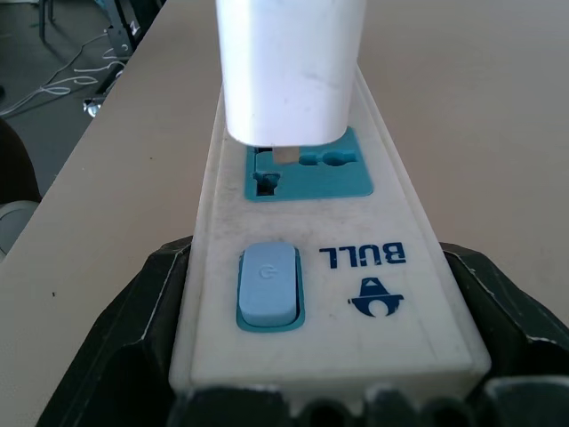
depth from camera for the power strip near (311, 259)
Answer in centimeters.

It's 7.6 cm away.

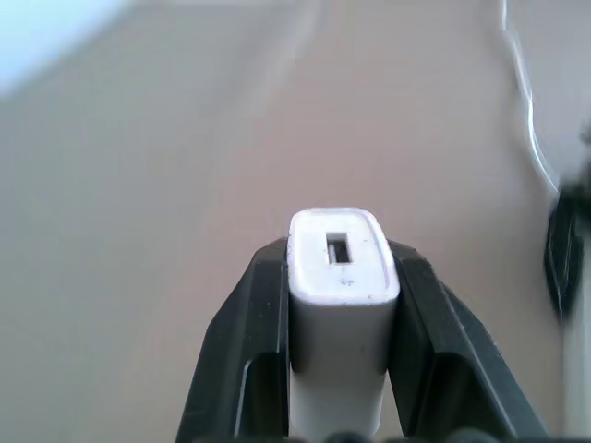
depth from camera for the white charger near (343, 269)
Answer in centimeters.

It's 7.3 cm away.

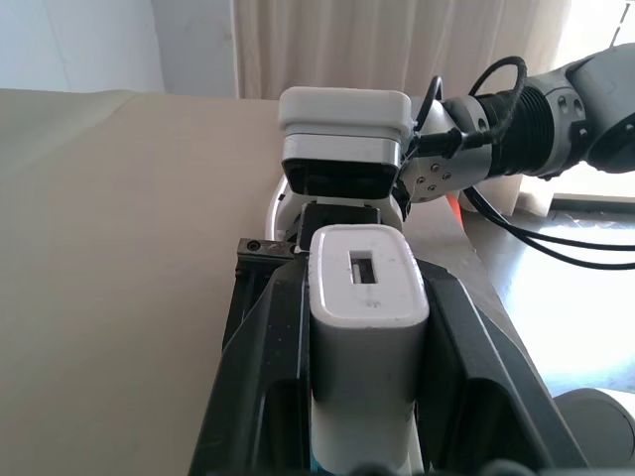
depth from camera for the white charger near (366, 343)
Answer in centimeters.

It's 6.9 cm away.

